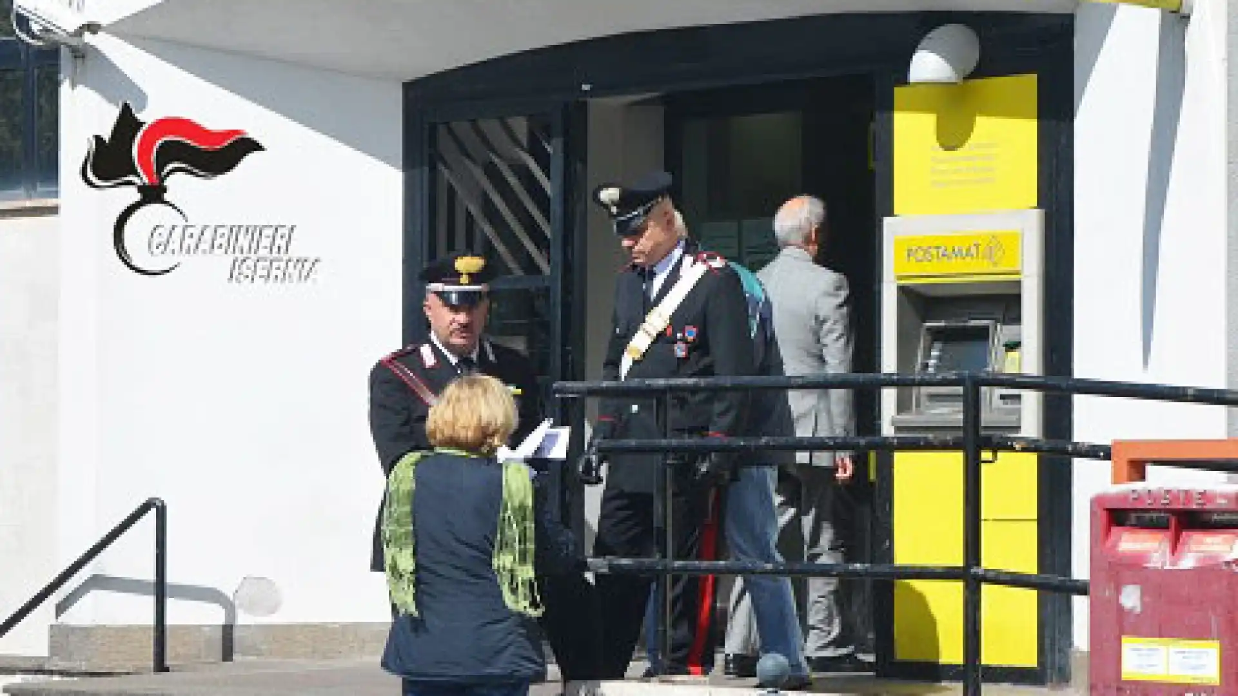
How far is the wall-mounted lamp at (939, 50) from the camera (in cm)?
1670.2
